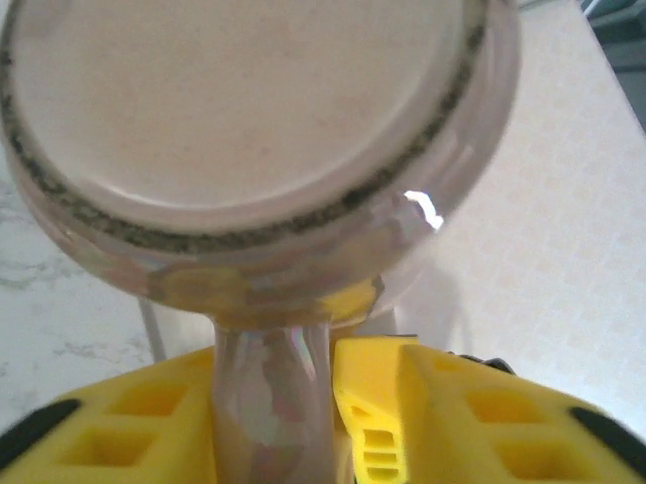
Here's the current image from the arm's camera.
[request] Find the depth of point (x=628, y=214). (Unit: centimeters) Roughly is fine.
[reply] 67
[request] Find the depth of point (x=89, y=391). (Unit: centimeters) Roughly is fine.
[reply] 7
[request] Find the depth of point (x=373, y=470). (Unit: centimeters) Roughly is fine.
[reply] 13
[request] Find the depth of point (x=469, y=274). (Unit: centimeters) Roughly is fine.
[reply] 68
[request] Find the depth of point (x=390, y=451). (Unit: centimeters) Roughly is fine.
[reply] 12
